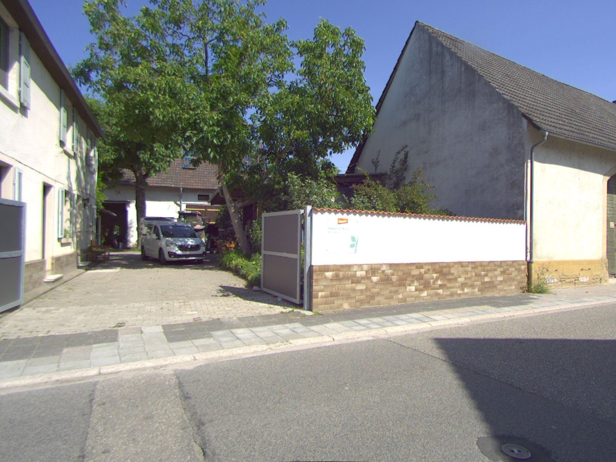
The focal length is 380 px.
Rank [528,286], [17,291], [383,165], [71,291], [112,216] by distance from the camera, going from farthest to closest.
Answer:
[112,216]
[383,165]
[528,286]
[71,291]
[17,291]

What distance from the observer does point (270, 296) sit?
8.37 metres

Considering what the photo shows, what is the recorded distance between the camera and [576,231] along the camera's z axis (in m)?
11.8

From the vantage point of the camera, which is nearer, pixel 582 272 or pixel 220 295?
pixel 220 295

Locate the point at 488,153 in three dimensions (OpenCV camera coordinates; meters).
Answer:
(5.60, -2.32, 11.47)

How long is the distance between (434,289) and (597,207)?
26.7 ft

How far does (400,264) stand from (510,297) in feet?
10.4

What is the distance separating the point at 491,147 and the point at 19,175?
484 inches

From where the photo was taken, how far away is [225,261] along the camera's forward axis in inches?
542

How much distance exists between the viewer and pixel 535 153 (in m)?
10.7

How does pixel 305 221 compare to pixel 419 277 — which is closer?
pixel 305 221

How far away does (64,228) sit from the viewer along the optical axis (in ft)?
40.8

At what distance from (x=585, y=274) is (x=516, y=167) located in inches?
183

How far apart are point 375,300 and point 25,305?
21.4ft

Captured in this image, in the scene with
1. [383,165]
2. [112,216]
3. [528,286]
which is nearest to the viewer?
[528,286]

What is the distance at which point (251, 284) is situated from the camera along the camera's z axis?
30.4 feet

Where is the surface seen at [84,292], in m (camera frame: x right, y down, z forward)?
(-4.89, 1.30, 8.61)

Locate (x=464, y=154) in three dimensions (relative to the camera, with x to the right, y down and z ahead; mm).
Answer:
(5216, -2453, 12399)

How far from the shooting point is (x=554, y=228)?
1117 cm

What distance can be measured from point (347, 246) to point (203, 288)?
3.80 meters

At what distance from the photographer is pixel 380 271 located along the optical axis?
7.97 meters

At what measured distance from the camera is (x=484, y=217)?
31.4ft

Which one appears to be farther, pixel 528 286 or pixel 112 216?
pixel 112 216
